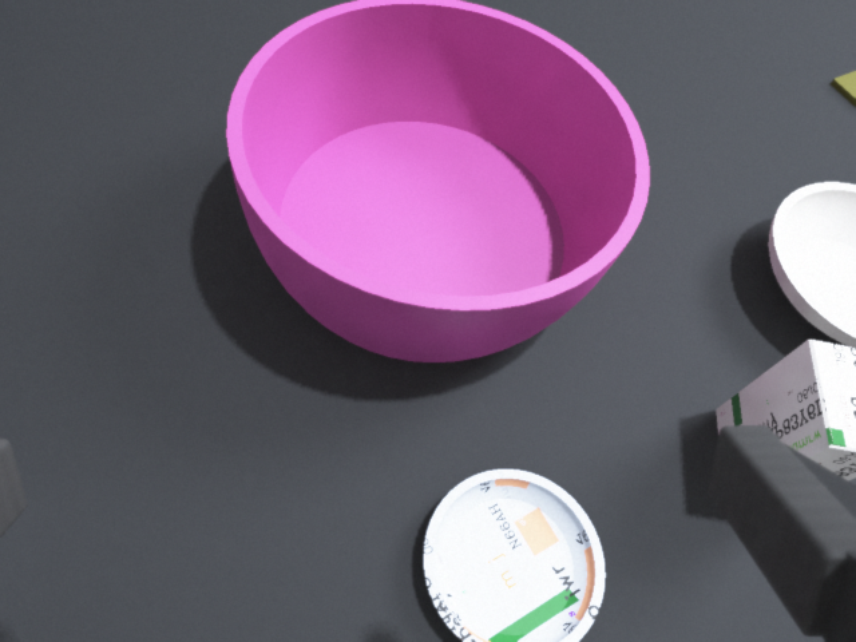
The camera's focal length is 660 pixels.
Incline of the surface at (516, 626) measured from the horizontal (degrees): 0 degrees
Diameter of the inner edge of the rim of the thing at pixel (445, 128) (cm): 12.7 cm
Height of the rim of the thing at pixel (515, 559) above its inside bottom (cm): 0.6 cm
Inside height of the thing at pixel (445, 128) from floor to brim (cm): 4.9 cm
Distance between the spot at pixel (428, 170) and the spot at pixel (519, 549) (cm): 14.9 cm
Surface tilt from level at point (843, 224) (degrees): 41 degrees
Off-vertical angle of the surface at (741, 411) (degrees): 0 degrees
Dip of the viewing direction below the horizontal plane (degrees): 59 degrees
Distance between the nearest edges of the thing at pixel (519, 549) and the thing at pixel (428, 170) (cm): 3.7 cm
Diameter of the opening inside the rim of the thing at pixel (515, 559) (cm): 4.9 cm
